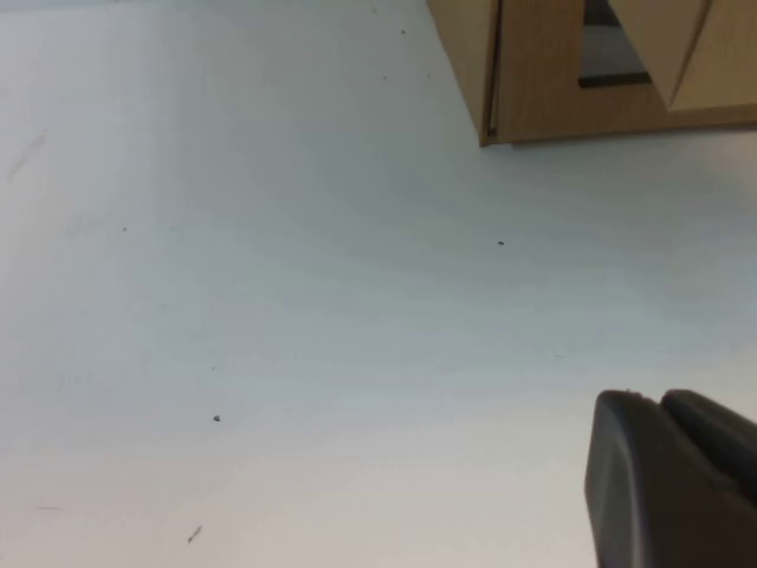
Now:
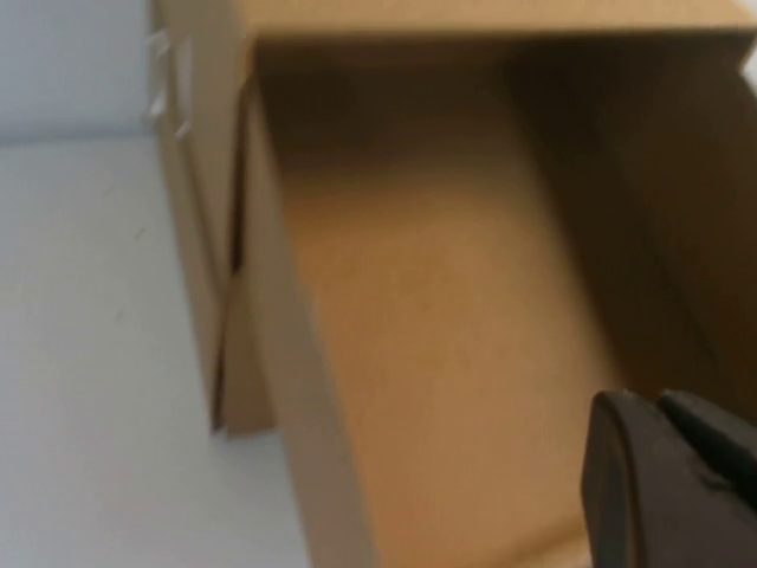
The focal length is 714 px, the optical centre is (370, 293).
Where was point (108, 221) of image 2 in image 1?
[373, 24]
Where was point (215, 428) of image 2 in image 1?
[485, 146]
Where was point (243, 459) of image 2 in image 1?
[516, 171]
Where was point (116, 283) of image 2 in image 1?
[381, 59]
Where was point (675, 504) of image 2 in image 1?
on the gripper
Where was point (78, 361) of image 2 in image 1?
[346, 104]
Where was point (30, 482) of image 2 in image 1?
[300, 176]
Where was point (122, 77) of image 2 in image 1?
out of view
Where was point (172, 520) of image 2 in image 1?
[441, 208]
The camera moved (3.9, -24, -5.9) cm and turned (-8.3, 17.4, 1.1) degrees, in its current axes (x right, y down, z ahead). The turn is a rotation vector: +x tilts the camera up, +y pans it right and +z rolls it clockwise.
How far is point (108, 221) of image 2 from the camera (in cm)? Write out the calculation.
Match in image 1: (373, 24)
Lens distortion: small
With the camera's turn undone = (373, 24) rotated by (8.3, -17.4, -1.1) degrees = (134, -118)
Disparity in y = -118 − 221 = -339 px
Pixels from centre = -118 − 293 = -411 px
Depth = (focal length × move down − pixels from centre × move ahead) ÷ disparity = (714 × (-24) − (-411) × (-5.9)) ÷ (-339) = (-17136 − 2424.9) ÷ (-339) = -19560.9 ÷ (-339) = 57.7 cm
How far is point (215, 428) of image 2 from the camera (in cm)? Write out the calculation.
Match in image 1: (485, 146)
Lens distortion: small
With the camera's turn undone = (485, 146) rotated by (8.3, -17.4, -1.1) degrees = (262, 34)
Disparity in y = 34 − 428 = -394 px
Pixels from centre = 34 − 293 = -259 px
Depth = (focal length × move down − pixels from centre × move ahead) ÷ disparity = (714 × (-24) − (-259) × (-5.9)) ÷ (-394) = (-17136 − 1528.1) ÷ (-394) = -18664.1 ÷ (-394) = 47.4 cm
